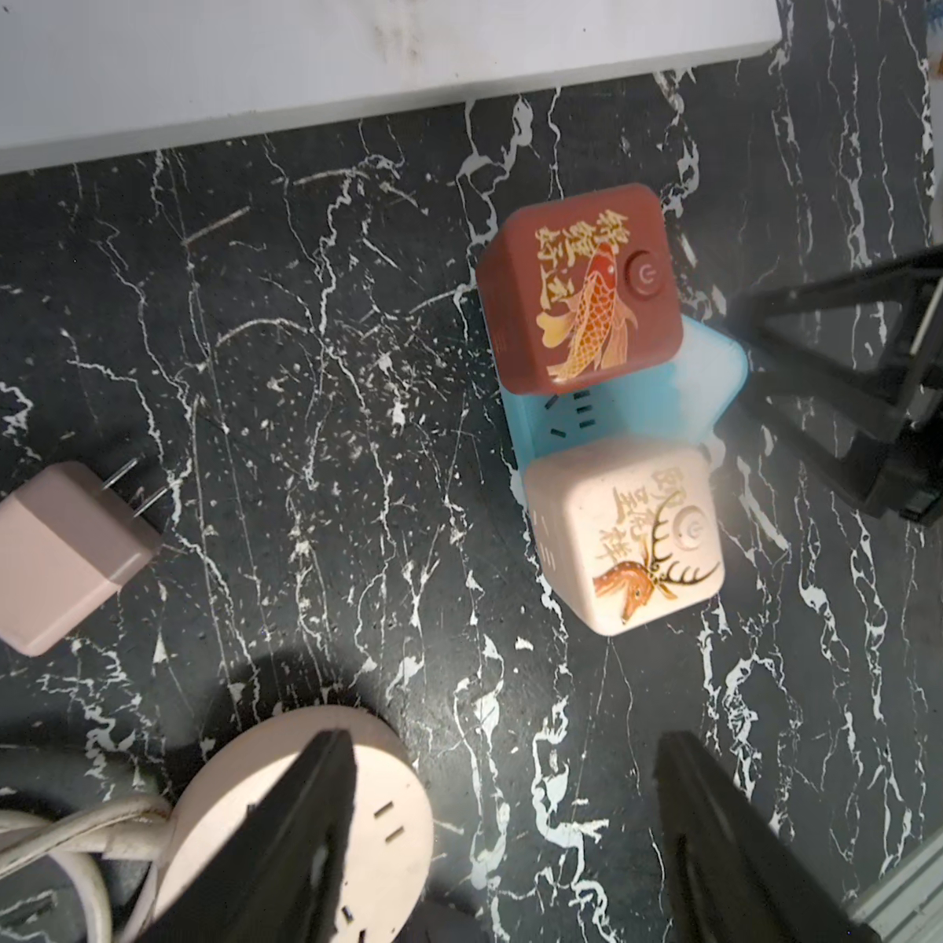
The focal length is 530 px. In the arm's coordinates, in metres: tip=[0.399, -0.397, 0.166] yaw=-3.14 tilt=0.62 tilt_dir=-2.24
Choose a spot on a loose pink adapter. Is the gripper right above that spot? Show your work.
Loose pink adapter: at (45, 559)
Going straight down, the gripper lands at: (371, 588)
Offset right in the picture: about -0.103 m
Offset up in the picture: about 0.023 m
Picture right, in the arm's axes = (cos(yaw), sin(yaw)) = (cos(-3.14), sin(-3.14)) = (-1.000, -0.002)
Picture up, in the arm's axes = (-sin(yaw), cos(yaw)) = (0.002, -1.000)
Move = offset right * picture right + offset up * picture up = -0.103 * (-1.000, -0.002) + 0.023 * (0.002, -1.000) = (0.103, -0.023) m
Goal = tip + move = (0.399, -0.397) + (0.103, -0.023) = (0.502, -0.420) m
Distance to move = sqrt(0.103^2 + (-0.023)^2) = 0.106 m
Lined up (within 0.02 m)? 0.106 >= 0.02, so no
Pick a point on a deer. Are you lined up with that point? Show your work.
Deer: at (625, 535)
Going straight down, the gripper lands at: (371, 588)
Offset right in the picture: about 0.068 m
Offset up in the picture: about 0.028 m
Picture right, in the arm's axes = (cos(yaw), sin(yaw)) = (cos(-3.14), sin(-3.14)) = (-1.000, -0.002)
Picture up, in the arm's axes = (-sin(yaw), cos(yaw)) = (0.002, -1.000)
Move = offset right * picture right + offset up * picture up = 0.068 * (-1.000, -0.002) + 0.028 * (0.002, -1.000) = (-0.068, -0.028) m
Goal = tip + move = (0.399, -0.397) + (-0.068, -0.028) = (0.331, -0.425) m
Distance to move = sqrt((-0.068)^2 + (-0.028)^2) = 0.074 m
Lined up (within 0.02 m)? 0.074 >= 0.02, so no
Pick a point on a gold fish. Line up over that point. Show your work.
Gold fish: at (579, 285)
Going straight down, the gripper lands at: (371, 588)
Offset right in the picture: about 0.048 m
Offset up in the picture: about 0.103 m
Picture right, in the arm's axes = (cos(yaw), sin(yaw)) = (cos(-3.14), sin(-3.14)) = (-1.000, -0.002)
Picture up, in the arm's axes = (-sin(yaw), cos(yaw)) = (0.002, -1.000)
Move = offset right * picture right + offset up * picture up = 0.048 * (-1.000, -0.002) + 0.103 * (0.002, -1.000) = (-0.048, -0.103) m
Goal = tip + move = (0.399, -0.397) + (-0.048, -0.103) = (0.351, -0.500) m
Distance to move = sqrt((-0.048)^2 + (-0.103)^2) = 0.114 m
Lined up before moving (within 0.02 m)? 0.114 >= 0.02, so no
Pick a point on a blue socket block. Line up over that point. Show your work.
Blue socket block: at (701, 383)
Going straight down, the gripper lands at: (371, 588)
Offset right in the picture: about 0.137 m
Offset up in the picture: about 0.084 m
Picture right, in the arm's axes = (cos(yaw), sin(yaw)) = (cos(-3.14), sin(-3.14)) = (-1.000, -0.002)
Picture up, in the arm's axes = (-sin(yaw), cos(yaw)) = (0.002, -1.000)
Move = offset right * picture right + offset up * picture up = 0.137 * (-1.000, -0.002) + 0.084 * (0.002, -1.000) = (-0.137, -0.084) m
Goal = tip + move = (0.399, -0.397) + (-0.137, -0.084) = (0.262, -0.481) m
Distance to move = sqrt((-0.137)^2 + (-0.084)^2) = 0.161 m
Lined up before moving (within 0.02 m)? 0.161 >= 0.02, so no
